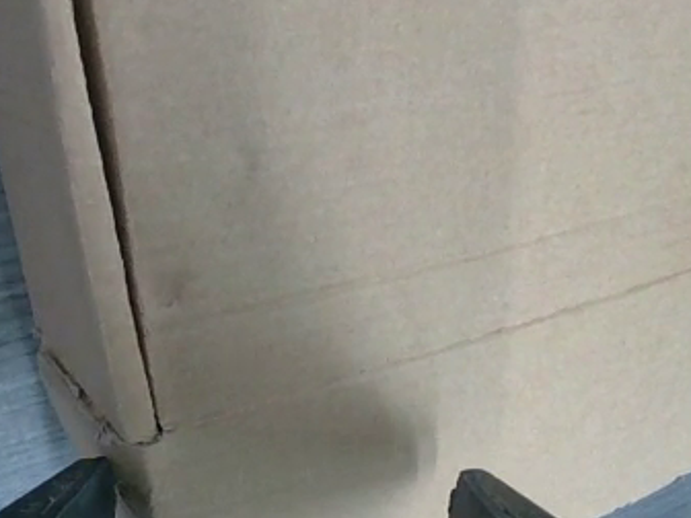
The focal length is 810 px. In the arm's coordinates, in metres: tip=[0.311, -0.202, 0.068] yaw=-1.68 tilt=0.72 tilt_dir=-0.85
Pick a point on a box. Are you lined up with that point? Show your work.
Box: pixel (406, 183)
Going straight down, the gripper lands at: (274, 469)
Gap right in the image ≈ 0.019 m
Gap up in the image ≈ 0.052 m
Image right, in the arm's axes = (cos(yaw), sin(yaw)) = (cos(-1.68), sin(-1.68)) = (-0.109, -0.994)
Image up, in the arm's axes = (-sin(yaw), cos(yaw)) = (0.994, -0.109)
Move = gap right * image right + gap up * image up = 0.019 * (-0.109, -0.994) + 0.052 * (0.994, -0.109) = (0.050, -0.025) m
New position = tip + move = (0.311, -0.202) + (0.050, -0.025) = (0.361, -0.227) m
Length of the move = sqrt(0.050^2 + (-0.025)^2) = 0.056 m
Lined up (within 0.02 m)? 0.056 >= 0.02, so no
